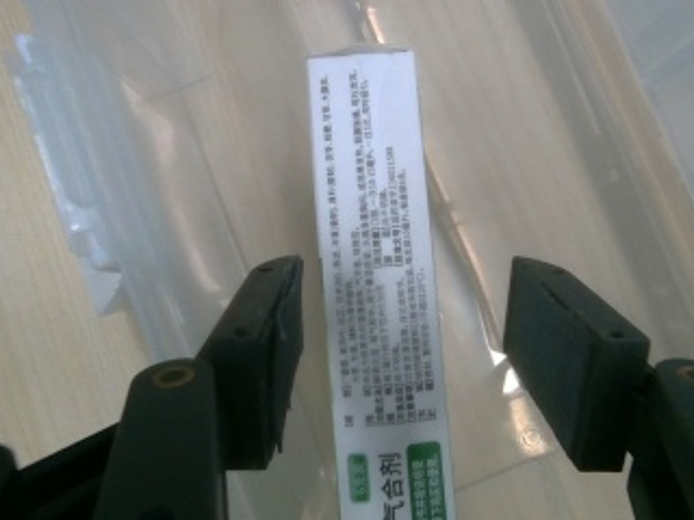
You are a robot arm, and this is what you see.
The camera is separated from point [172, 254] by 21.5 cm.
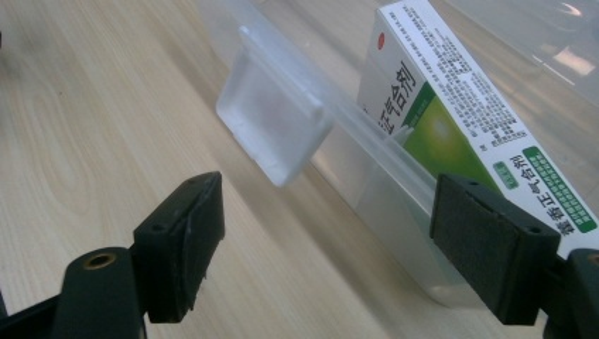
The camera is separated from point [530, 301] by 6.8 cm.
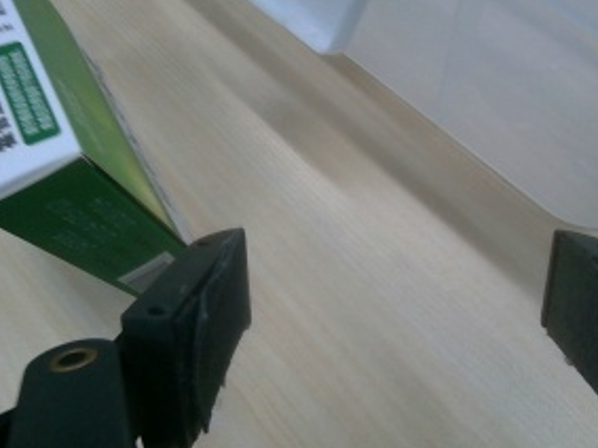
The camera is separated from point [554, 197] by 19.2 cm.
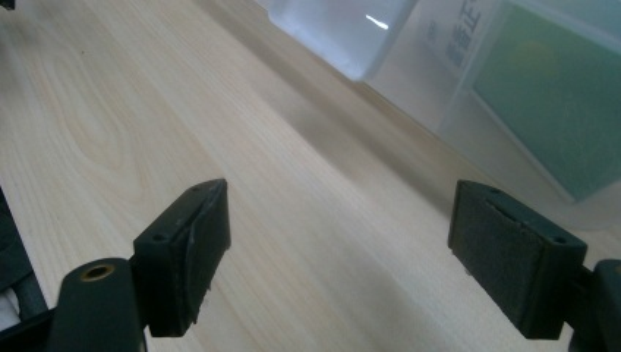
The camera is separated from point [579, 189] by 16.4 cm.
